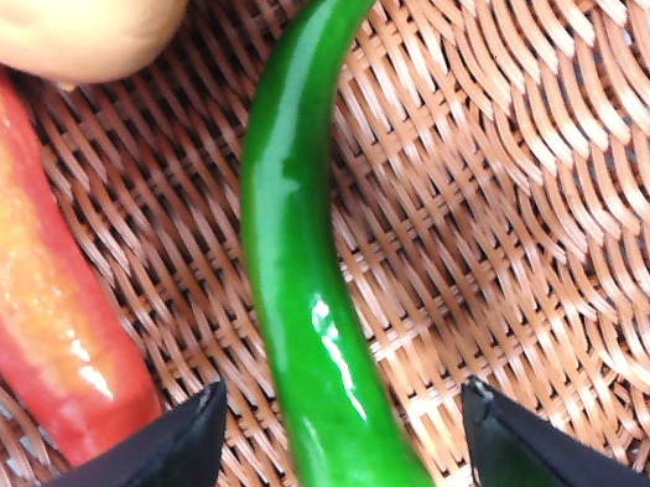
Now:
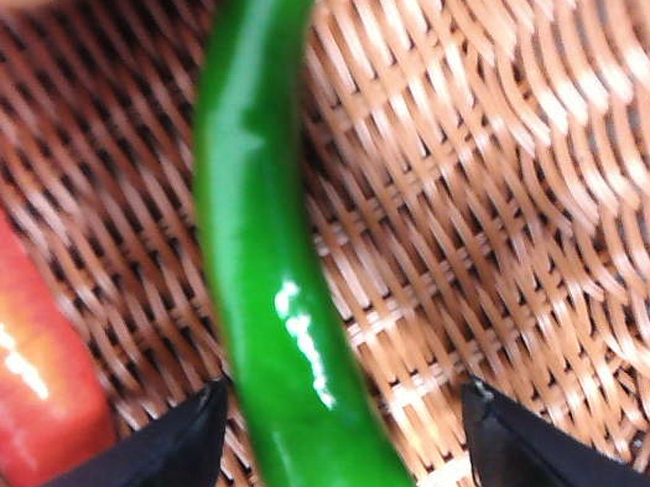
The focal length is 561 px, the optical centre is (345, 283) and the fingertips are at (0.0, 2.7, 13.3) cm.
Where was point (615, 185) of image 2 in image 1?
[599, 218]
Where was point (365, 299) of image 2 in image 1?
[385, 320]
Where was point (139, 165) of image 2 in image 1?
[191, 206]
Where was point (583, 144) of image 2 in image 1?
[570, 184]
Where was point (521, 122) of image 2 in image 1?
[517, 165]
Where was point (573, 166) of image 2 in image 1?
[563, 202]
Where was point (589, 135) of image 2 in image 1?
[575, 176]
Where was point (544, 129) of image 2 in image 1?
[536, 171]
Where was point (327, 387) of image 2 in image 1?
[355, 392]
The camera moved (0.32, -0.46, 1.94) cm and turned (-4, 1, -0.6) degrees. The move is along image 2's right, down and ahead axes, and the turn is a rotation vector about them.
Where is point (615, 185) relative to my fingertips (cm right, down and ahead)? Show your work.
Match in image 1: (599, 218)
Lens distortion: small
Without the rotation = (599, 218) rotated by (4, -1, 0.6) degrees = (591, 181)
Parallax in x = 591 - 615 = -24 px
Pixels from centre = 591 - 345 = 246 px
Depth = (focal length · move right - pixels from centre · move ahead) / parallax = (561 · 0.32 - 246 · 1.94) / (-24) = (179.52 - 477.24) / (-24) = -297.72 / (-24) = 12.4 cm
Right of the camera = (x - centre x) · depth / focal length = (615 - 345) · 12.4 / 561 = 6.0 cm
Down from the camera = (y - centre y) · depth / focal length = (185 - 283) · 12.4 / 561 = -2.2 cm
Offset = (right, down, depth) - fingertips = (6.0, -2.2, 12.4) - (0.0, 2.7, 13.3) = (6.0, -4.9, -0.9) cm
If I closed now, would that point be between the fingertips? no
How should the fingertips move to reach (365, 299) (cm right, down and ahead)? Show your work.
Match in image 1: (385, 320)
Lens distortion: small
Without the rotation = (385, 320) rotated by (4, -1, 0.6) degrees = (375, 281)
Parallax in y = 281 - 299 = -18 px
Pixels from centre = 281 - 283 = -2 px
Depth = (focal length · move down - pixels from centre · move ahead) / parallax = (561 · (-0.46) - (-2) · 1.94) / (-18) = (-258.06 - (-3.88)) / (-18) = -254.18 / (-18) = 14.1 cm
Right of the camera = (x - centre x) · depth / focal length = (365 - 345) · 14.1 / 561 = 0.5 cm
Down from the camera = (y - centre y) · depth / focal length = (299 - 283) · 14.1 / 561 = 0.4 cm
Offset = (right, down, depth) - fingertips = (0.5, 0.4, 14.1) - (0.0, 2.7, 13.3) = (0.5, -2.3, 0.8) cm
If I closed now, would that point be between the fingertips? no
